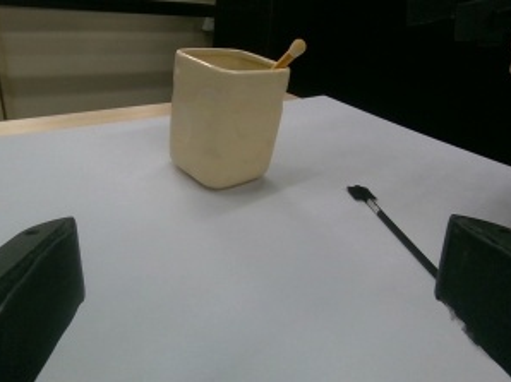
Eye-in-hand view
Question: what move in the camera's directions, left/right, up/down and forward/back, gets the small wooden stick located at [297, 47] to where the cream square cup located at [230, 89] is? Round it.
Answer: left by 0.06 m, down by 0.04 m and back by 0.02 m

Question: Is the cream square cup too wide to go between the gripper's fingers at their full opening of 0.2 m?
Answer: no

